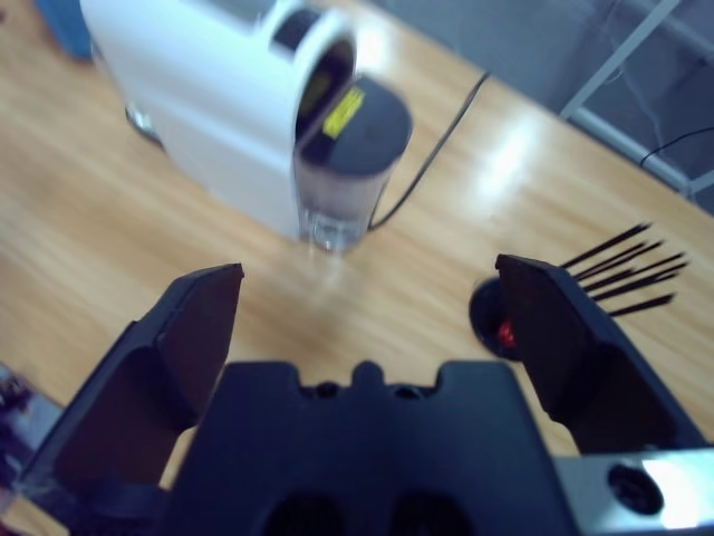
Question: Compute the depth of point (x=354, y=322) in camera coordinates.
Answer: roughly 39.3 cm

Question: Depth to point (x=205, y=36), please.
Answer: roughly 21.9 cm

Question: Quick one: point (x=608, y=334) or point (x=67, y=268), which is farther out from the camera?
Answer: point (x=67, y=268)

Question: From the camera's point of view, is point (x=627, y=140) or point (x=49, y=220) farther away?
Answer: point (x=627, y=140)

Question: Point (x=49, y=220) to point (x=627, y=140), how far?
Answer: roughly 218.3 cm

